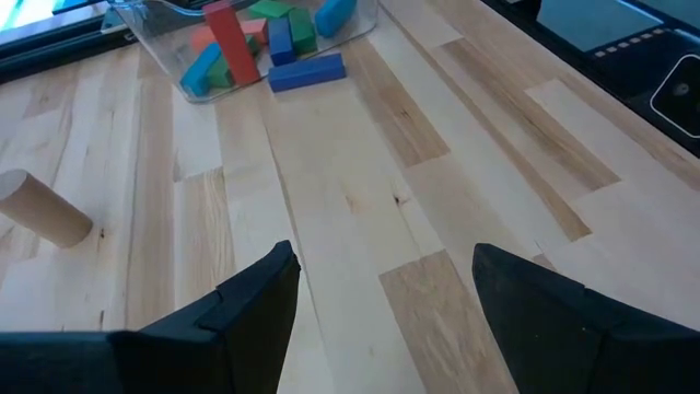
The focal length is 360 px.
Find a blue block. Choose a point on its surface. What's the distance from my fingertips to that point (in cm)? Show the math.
Where the fingertips would meet: pixel (386, 262), depth ≈ 11.0 cm
Blue block: pixel (317, 70), depth ≈ 34.4 cm
Forward = object depth - fingertip depth = 34.4 - 11.0 = 23.4 cm
Right of the fingertips ≈ -4.5 cm
Down from the fingertips ≈ -14.6 cm
Total distance = √(forward² + right² + down²) = √(23.4² + (-4.5)² + (-14.6)²) = 27.9 cm
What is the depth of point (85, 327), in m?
0.231
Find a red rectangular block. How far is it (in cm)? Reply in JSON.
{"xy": [232, 32], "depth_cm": 32.9}
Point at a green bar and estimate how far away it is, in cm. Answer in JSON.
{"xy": [300, 16], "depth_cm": 40.3}
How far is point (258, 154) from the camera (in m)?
0.306
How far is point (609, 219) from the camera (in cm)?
22.1
